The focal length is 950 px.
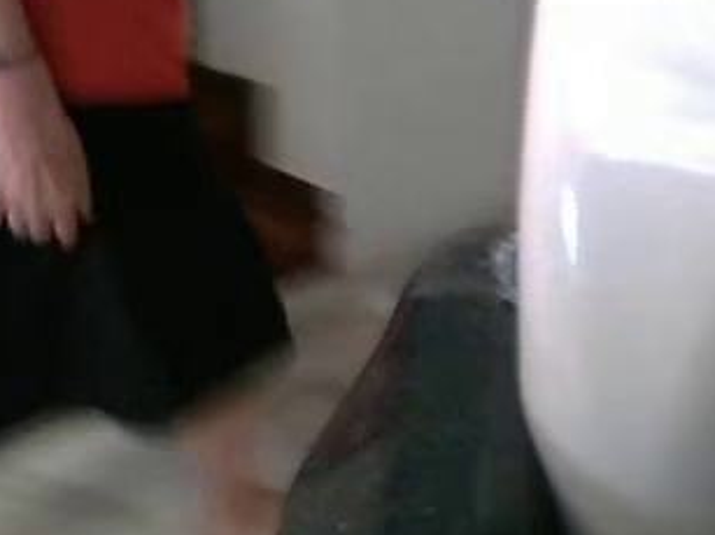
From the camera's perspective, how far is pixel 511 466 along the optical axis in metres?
0.05

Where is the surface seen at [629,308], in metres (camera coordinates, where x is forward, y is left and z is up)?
(0.055, -0.016, -0.002)

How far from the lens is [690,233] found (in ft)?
0.17

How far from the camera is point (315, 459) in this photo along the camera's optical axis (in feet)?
0.19

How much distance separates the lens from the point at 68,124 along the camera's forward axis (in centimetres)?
93.2

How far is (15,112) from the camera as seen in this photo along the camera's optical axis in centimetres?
90.1

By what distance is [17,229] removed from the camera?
95.2 centimetres

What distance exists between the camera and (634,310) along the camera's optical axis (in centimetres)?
5.5

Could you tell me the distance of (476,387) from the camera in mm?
56

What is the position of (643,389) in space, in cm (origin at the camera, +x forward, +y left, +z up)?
(5.6, -1.7, -0.8)

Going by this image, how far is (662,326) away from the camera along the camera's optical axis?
0.05 metres

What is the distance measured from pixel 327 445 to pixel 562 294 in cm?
1.7

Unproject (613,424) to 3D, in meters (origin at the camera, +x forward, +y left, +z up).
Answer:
(0.058, -0.016, -0.010)
